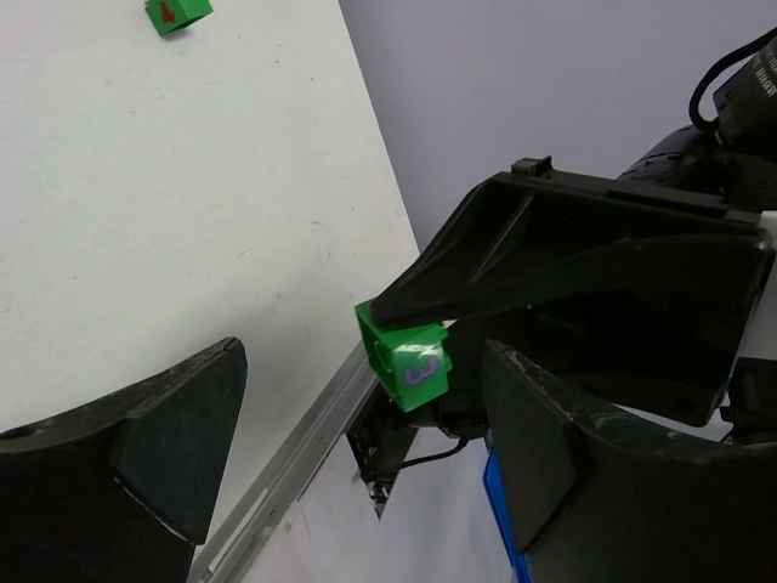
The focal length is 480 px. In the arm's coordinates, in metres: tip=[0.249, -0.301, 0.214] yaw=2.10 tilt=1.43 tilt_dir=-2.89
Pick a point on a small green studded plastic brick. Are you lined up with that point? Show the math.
Small green studded plastic brick: at (410, 363)
Where the gripper would land, going straight down: (15, 397)
Gap right in the picture: about 0.026 m
Gap up in the picture: about 0.001 m
Picture right, in the arm's axes = (cos(yaw), sin(yaw)) = (cos(2.10), sin(2.10)) = (-0.505, 0.863)
Picture up, in the arm's axes = (-sin(yaw), cos(yaw)) = (-0.863, -0.505)
Move = gap right * picture right + gap up * picture up = 0.026 * (-0.505, 0.863) + 0.001 * (-0.863, -0.505) = (-0.014, 0.022) m
Goal = tip + move = (0.249, -0.301) + (-0.014, 0.022) = (0.235, -0.279) m
Distance to move = sqrt((-0.014)^2 + 0.022^2) = 0.026 m
Lined up (within 0.02 m)? 0.026 >= 0.02, so no
